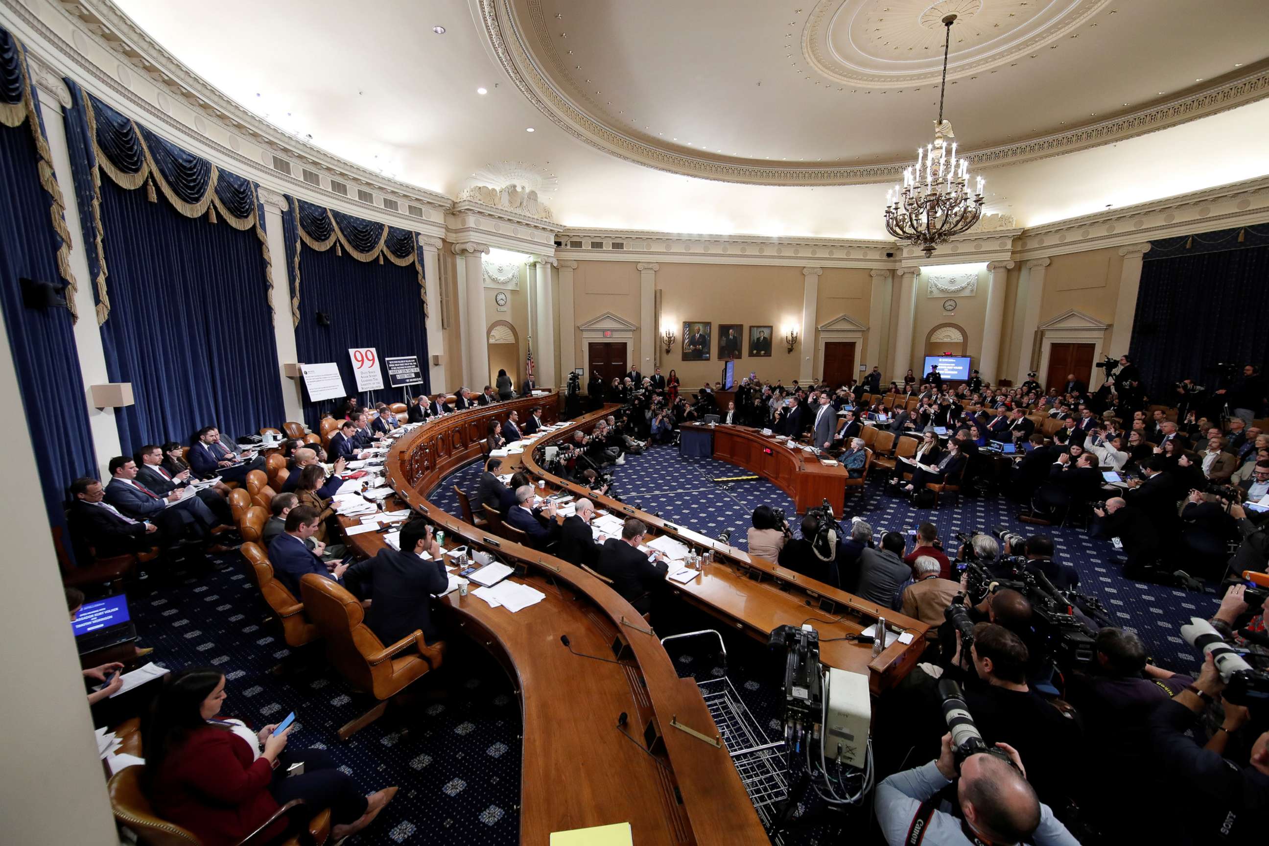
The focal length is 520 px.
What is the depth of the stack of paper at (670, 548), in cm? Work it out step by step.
Opposite edges: (655, 538), (686, 556)
Physical span ≈ 29.5 cm
Span in pixels = √((686 − 655)² + (556 − 538)²) = 36 px
Depth = focal length × physical span / span in pixels = 520 × 29.5 / 36 = 426.1 cm
